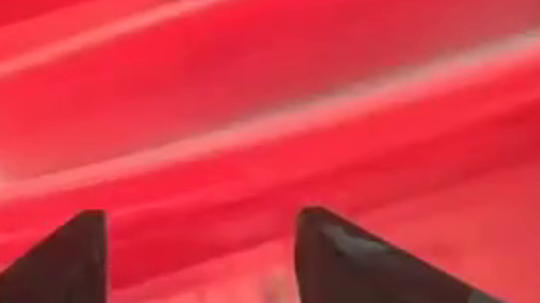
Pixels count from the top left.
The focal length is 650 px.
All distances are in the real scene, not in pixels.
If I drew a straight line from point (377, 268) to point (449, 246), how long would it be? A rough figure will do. 185 millimetres
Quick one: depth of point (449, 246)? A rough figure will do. 261 millimetres
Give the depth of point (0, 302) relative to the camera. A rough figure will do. 67 millimetres
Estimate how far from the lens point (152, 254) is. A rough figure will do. 219 millimetres
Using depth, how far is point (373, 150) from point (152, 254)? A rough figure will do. 81 millimetres
